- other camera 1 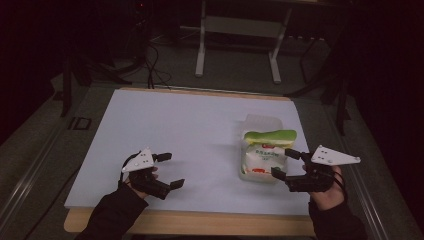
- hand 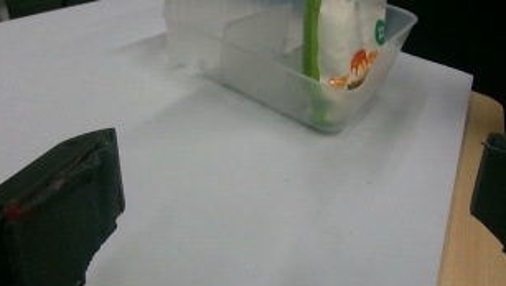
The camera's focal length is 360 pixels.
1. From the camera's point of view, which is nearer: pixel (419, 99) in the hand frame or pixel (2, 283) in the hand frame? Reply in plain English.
Of pixel (419, 99) in the hand frame and pixel (2, 283) in the hand frame, the camera is closer to pixel (2, 283) in the hand frame.
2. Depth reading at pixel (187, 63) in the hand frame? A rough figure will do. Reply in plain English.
Pixel (187, 63) in the hand frame appears at a camera distance of 37 centimetres.
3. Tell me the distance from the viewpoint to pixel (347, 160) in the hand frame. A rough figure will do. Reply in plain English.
Judging by eye, pixel (347, 160) in the hand frame is 30 centimetres from the camera.
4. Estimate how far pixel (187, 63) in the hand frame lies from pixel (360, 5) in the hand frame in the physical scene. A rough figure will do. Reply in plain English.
Measured in 3D, the distance from pixel (360, 5) in the hand frame to pixel (187, 63) in the hand frame is 18 centimetres.
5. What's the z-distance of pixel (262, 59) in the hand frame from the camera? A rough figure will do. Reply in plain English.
Pixel (262, 59) in the hand frame appears at a camera distance of 31 centimetres.
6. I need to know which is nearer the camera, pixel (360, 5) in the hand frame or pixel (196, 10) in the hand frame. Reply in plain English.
Weighing pixel (360, 5) in the hand frame against pixel (196, 10) in the hand frame for camera distance, the nearer is pixel (360, 5) in the hand frame.
